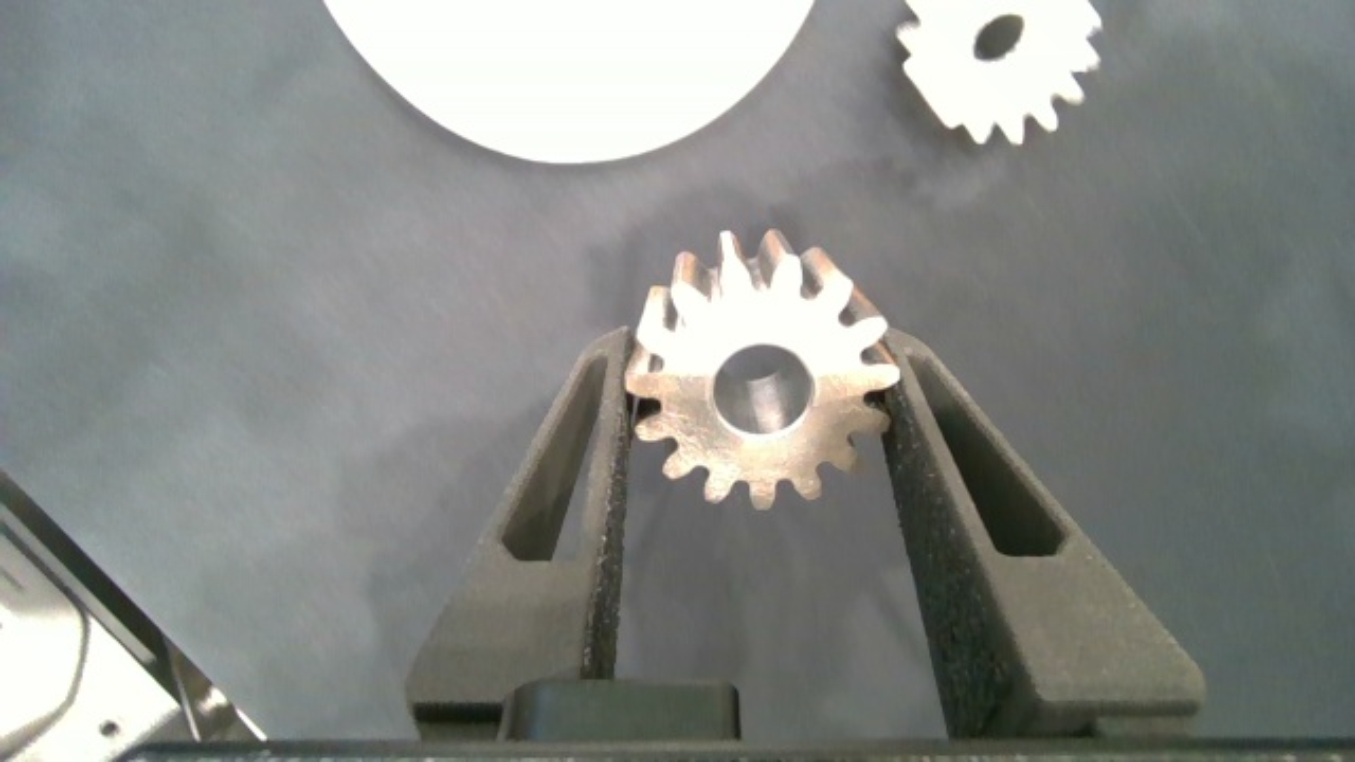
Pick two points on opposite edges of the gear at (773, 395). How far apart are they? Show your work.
Actual span: about 3.9 cm
Edge pixels: (671, 279), (836, 467)
Apparent span = sqrt((836 - 671)^2 + (467 - 279)^2) = 250 px
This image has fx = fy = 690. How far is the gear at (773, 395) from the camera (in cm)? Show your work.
Depth = focal length * actual span / apparent span = 690 * 3.9 / 250 = 10.8 cm
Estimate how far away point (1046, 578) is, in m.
0.072
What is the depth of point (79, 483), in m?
0.220
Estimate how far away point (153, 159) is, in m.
0.199
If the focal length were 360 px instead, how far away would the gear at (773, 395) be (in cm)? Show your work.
Depth = focal length * actual span / apparent span = 360 * 3.9 / 250 = 5.6 cm
